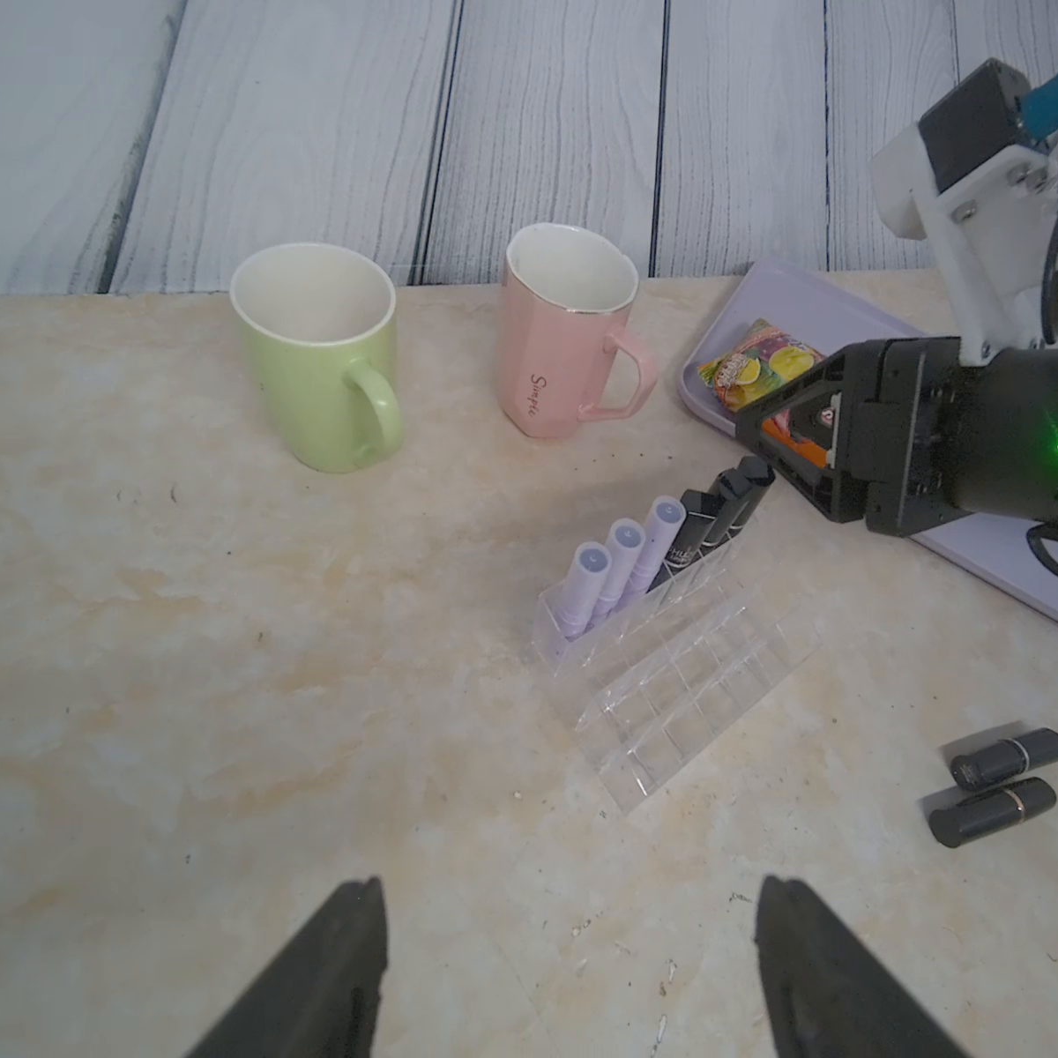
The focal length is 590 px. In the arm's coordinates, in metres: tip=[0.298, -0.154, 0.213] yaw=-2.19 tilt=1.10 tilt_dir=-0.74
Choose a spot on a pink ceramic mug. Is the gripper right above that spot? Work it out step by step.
Pink ceramic mug: pixel (572, 280)
Going straight down, the gripper lands at: (456, 968)
Offset right in the image ≈ 0.037 m
Offset up in the image ≈ 0.346 m
Image right, in the arm's axes = (cos(yaw), sin(yaw)) = (cos(-2.19), sin(-2.19)) = (-0.580, -0.814)
Image up, in the arm's axes = (-sin(yaw), cos(yaw)) = (0.814, -0.580)
Move = offset right · image right + offset up · image up = 0.037 · (-0.580, -0.814) + 0.346 · (0.814, -0.580) = (0.260, -0.231) m
New position = tip + move = (0.298, -0.154) + (0.260, -0.231) = (0.558, -0.385) m
Length of the move = √(0.260² + (-0.231)²) = 0.348 m
Lined up (within 0.02 m)? 0.348 ≥ 0.02, so no
